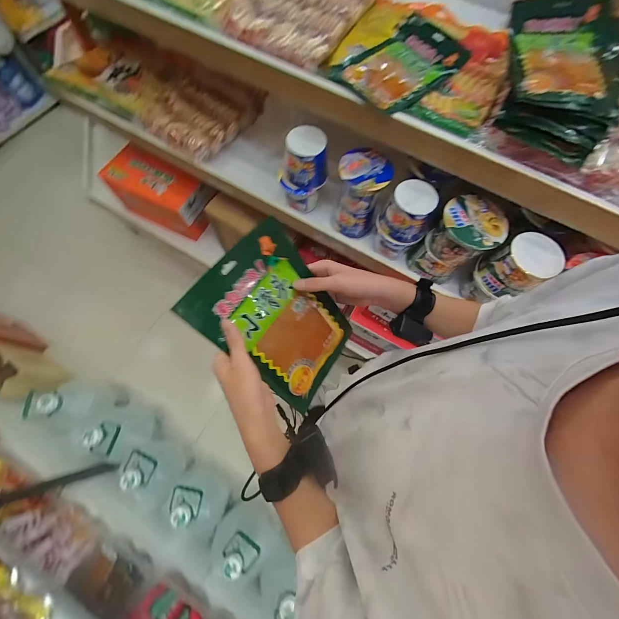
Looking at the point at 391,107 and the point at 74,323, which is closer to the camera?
the point at 391,107

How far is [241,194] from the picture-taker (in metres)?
0.90

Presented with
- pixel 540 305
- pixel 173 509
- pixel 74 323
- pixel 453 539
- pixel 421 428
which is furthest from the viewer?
pixel 74 323

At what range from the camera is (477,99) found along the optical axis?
0.61m

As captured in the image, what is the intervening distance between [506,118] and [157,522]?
156.5 cm

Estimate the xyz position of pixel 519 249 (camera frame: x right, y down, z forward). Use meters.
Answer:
(0.487, -0.141, 0.653)

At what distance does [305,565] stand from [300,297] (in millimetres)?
325

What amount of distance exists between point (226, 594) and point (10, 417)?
3.472 ft

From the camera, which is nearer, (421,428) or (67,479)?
(421,428)

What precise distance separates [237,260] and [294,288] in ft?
0.32

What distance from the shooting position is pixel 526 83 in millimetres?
514

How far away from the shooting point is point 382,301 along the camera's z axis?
44.5cm

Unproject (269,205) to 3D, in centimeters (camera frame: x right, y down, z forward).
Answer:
(-12.3, -32.0, 85.9)

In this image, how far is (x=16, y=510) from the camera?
0.84 meters

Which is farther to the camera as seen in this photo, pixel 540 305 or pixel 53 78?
pixel 53 78

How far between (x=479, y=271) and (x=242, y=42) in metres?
0.78

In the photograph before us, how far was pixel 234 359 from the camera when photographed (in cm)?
35.9

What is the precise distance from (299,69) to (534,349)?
2.339 ft

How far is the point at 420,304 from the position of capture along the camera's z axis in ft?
1.49

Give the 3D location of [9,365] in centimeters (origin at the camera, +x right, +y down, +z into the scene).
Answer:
(-128.9, 24.0, 121.3)

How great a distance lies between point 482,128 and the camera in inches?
22.48

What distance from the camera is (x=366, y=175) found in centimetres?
68.2

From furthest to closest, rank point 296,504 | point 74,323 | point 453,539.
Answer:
point 74,323 > point 296,504 > point 453,539
